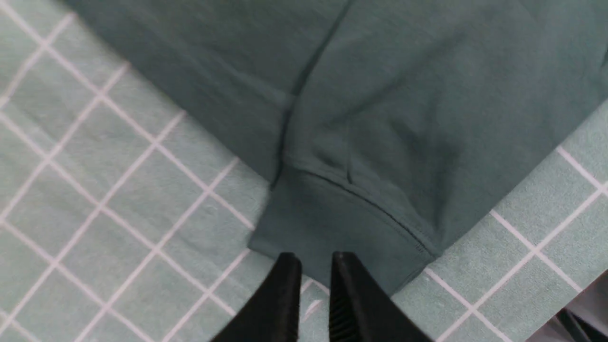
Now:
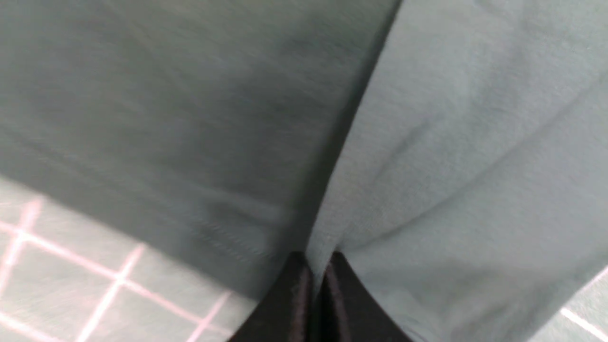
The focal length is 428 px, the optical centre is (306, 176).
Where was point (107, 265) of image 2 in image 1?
[149, 129]
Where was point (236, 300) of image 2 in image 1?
[238, 171]
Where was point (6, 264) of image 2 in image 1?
[77, 118]
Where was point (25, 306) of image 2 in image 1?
[78, 158]
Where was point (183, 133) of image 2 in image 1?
[229, 27]
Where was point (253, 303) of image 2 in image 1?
[253, 178]
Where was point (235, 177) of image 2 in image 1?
[258, 65]
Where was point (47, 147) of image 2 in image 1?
[137, 25]
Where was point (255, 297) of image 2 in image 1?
[256, 172]
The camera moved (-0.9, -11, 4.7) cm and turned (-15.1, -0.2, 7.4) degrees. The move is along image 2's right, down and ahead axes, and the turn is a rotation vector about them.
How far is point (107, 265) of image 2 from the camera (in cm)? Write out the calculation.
Match in image 1: (149, 129)
Lens distortion: small
Corrected for the turn = (149, 129) rotated by (15.1, 0.2, -7.4) degrees = (129, 32)
Parallax in y = 32 - 265 = -233 px
Pixels from centre = 32 - 176 = -144 px
Depth = (focal length * move down - pixels from centre * move ahead) / parallax = (428 * (-11) - (-144) * 4.7) / (-233) = (-4708 - (-676.8)) / (-233) = -4031.2 / (-233) = 17.3 cm
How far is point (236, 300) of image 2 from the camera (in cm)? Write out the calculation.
Match in image 1: (238, 171)
Lens distortion: small
Corrected for the turn = (238, 171) rotated by (15.1, 0.2, -7.4) degrees = (230, 65)
Parallax in y = 65 - 300 = -235 px
Pixels from centre = 65 - 176 = -111 px
Depth = (focal length * move down - pixels from centre * move ahead) / parallax = (428 * (-11) - (-111) * 4.7) / (-235) = (-4708 - (-521.7)) / (-235) = -4186.3 / (-235) = 17.8 cm
